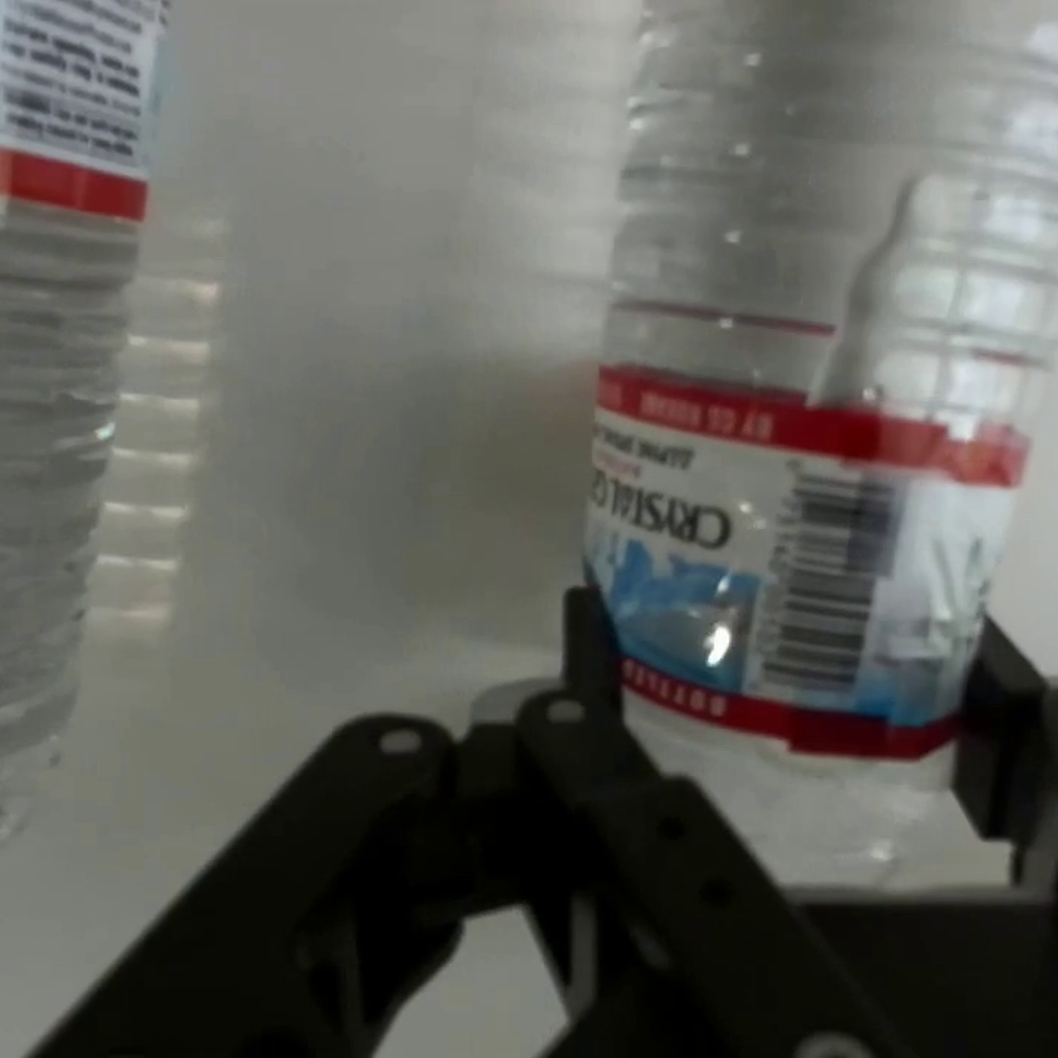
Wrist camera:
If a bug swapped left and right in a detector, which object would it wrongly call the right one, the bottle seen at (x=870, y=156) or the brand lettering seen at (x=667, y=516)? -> the brand lettering
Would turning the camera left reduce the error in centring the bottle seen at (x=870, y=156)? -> no
